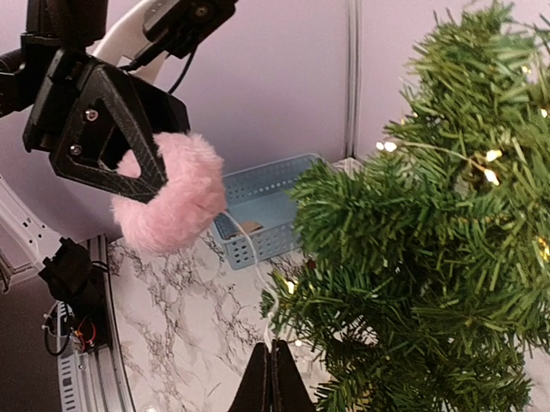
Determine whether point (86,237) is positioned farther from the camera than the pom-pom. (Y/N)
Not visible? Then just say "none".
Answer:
Y
